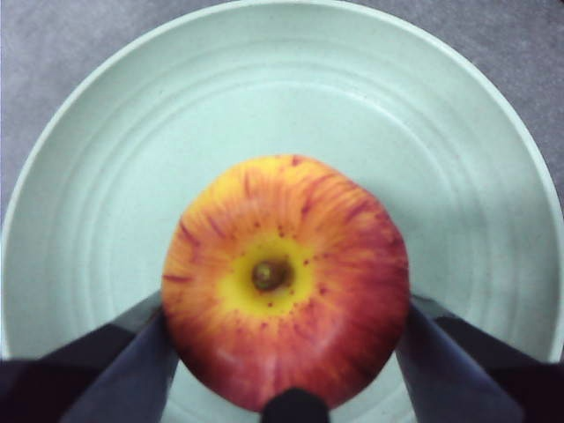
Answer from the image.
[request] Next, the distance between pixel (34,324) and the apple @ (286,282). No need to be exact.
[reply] 12 cm
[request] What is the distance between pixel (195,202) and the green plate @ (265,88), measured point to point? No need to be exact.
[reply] 10 cm
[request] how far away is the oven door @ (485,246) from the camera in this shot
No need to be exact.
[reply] not in frame
